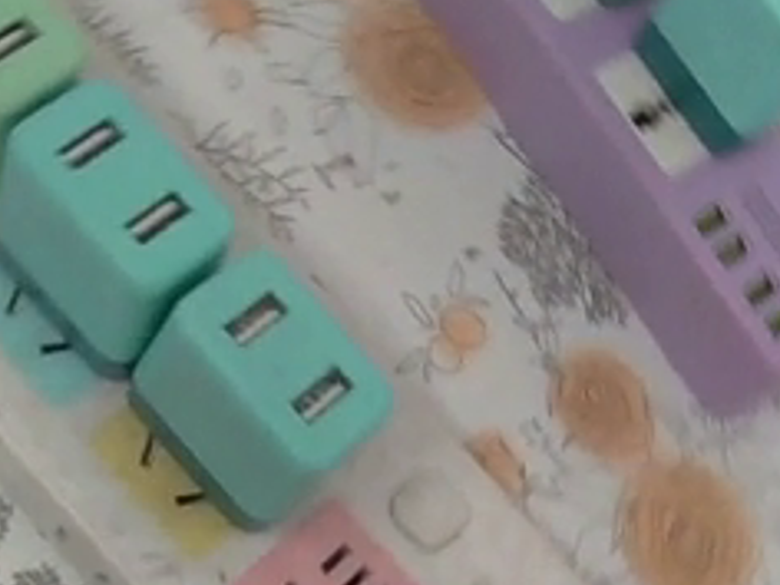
Operator: Is the teal plug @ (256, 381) small enough across to fit between gripper fingers set to 60 millimetres? Answer yes or no.
Robot: Yes.
Operator: Move the teal plug, not the camera: which way, horizontally, gets it centred in the image?
Robot: Right.
